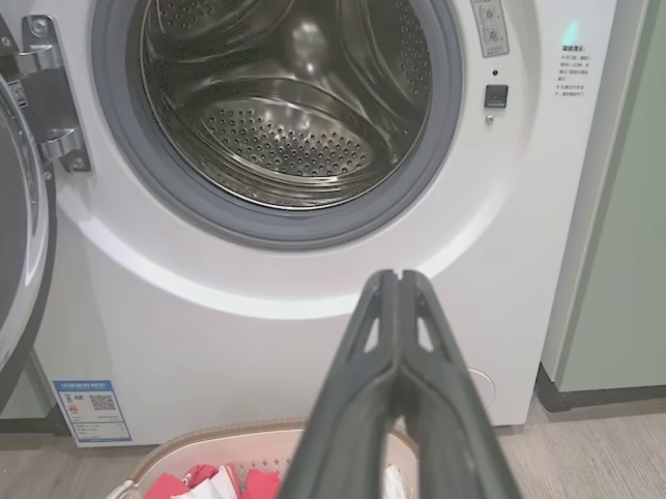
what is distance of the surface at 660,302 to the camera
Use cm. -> 59.0 centimetres.
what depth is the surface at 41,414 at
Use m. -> 0.703 metres.
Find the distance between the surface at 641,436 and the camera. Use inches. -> 27.4 inches.
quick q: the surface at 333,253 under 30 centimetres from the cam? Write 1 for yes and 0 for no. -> 0
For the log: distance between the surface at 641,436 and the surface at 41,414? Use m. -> 0.810 metres.
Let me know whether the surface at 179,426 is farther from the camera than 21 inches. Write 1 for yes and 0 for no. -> 1
